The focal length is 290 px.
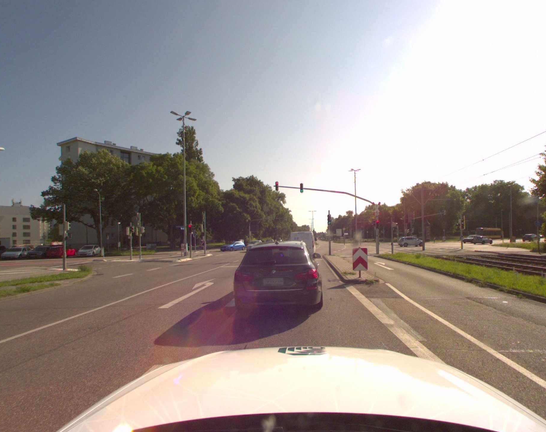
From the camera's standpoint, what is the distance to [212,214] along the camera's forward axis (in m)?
66.3

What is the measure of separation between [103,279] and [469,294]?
47.0ft

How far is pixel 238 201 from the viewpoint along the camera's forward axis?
59.1 metres

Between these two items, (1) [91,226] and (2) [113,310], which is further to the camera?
(1) [91,226]

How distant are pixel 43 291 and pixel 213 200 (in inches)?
1739

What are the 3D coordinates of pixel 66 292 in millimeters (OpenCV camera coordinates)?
(-6972, 2588, 10324)

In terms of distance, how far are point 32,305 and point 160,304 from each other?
360 cm

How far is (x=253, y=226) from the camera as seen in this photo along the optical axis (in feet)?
215

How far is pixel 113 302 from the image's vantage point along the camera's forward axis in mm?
7788

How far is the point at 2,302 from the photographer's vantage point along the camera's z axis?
879 centimetres

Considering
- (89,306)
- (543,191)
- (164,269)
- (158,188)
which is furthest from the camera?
(158,188)

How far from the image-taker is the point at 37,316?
6785 millimetres

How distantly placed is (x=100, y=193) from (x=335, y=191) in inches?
1595

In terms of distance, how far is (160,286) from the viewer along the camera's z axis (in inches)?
405

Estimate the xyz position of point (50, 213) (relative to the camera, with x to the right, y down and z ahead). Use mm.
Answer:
(-35505, -150, 49956)

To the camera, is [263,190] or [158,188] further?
[263,190]

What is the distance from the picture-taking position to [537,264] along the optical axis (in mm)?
15144

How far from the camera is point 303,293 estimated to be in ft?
17.1

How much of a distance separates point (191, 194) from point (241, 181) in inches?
865

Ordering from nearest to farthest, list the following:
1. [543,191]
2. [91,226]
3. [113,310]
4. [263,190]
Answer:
[113,310] < [543,191] < [91,226] < [263,190]

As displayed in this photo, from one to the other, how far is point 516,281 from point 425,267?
5089 mm

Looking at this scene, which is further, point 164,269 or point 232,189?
point 232,189

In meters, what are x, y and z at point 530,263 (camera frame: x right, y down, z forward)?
(15.54, 2.79, 15.96)
